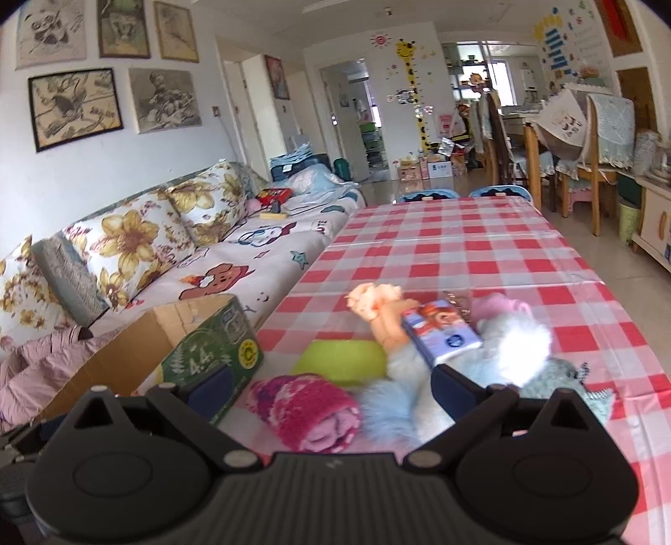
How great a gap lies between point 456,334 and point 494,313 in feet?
0.17

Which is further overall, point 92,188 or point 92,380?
point 92,188

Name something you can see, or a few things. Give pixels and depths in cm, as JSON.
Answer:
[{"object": "red checked tablecloth", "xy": [461, 252], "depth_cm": 57.0}, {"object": "pink knitted roll", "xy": [306, 413], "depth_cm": 24.1}]

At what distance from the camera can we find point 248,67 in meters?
2.42

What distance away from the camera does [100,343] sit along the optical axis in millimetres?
498

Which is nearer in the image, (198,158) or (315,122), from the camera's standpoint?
(198,158)

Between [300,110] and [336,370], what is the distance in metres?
3.65

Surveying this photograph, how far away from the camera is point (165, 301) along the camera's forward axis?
91.6 cm

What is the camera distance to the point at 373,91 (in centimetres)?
341.8

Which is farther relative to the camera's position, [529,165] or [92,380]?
[529,165]

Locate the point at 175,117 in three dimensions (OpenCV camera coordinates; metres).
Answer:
(-0.933, -1.049, 1.464)

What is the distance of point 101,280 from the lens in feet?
2.85

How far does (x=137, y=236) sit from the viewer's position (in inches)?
38.09

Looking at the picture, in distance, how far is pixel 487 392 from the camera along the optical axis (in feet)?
0.29

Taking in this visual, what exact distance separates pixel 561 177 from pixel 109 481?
2.31 meters

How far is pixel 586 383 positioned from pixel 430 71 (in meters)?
4.15

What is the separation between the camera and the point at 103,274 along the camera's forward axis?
86.5 centimetres

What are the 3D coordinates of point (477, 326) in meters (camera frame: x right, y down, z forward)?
(0.128, 0.028, 0.261)
